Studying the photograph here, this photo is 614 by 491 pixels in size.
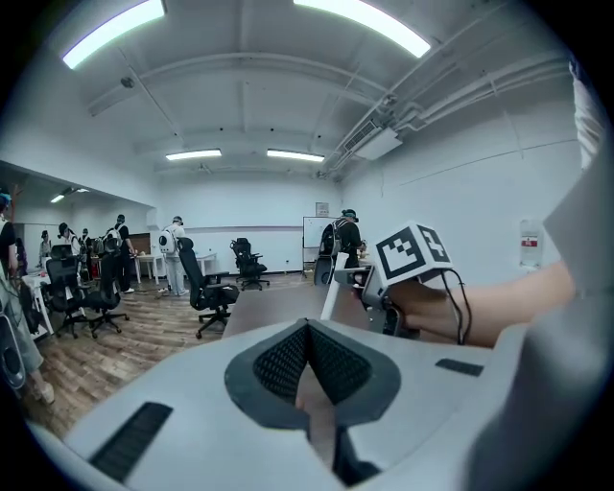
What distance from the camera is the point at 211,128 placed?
2321mm

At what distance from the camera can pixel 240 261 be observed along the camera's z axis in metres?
3.32

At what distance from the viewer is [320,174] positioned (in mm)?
4303

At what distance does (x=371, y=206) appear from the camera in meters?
3.49

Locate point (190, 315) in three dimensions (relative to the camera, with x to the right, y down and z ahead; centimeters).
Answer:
(-186.6, 110.8, 184.7)

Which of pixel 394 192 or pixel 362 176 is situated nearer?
pixel 394 192

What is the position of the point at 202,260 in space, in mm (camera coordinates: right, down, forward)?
(-2464, 330, 3036)

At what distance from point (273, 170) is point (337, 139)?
2.04m

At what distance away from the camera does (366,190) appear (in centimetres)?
359.7

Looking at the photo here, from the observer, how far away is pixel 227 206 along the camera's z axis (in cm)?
402.3

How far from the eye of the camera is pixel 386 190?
2.96 m

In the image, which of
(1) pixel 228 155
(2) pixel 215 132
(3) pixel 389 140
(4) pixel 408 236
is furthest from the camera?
(1) pixel 228 155

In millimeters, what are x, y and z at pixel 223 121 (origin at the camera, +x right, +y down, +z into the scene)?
(-1739, -2630, 2222)

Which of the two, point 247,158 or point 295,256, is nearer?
point 247,158

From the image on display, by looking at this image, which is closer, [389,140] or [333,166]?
[389,140]

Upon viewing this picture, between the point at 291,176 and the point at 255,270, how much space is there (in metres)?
3.15

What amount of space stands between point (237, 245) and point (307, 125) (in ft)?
11.78

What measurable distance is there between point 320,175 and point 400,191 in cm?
260.9

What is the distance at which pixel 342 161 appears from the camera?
3.49m

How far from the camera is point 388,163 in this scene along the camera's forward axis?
277.8 centimetres

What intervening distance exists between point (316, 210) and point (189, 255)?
13.066 ft

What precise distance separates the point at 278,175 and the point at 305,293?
4.35 metres

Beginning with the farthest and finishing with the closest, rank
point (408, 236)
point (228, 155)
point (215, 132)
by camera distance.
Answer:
point (228, 155) → point (215, 132) → point (408, 236)
